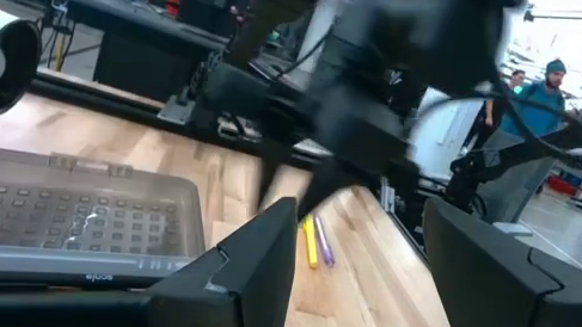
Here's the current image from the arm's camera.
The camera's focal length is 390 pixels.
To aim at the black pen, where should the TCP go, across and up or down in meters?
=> left: 0.240 m; down: 0.127 m
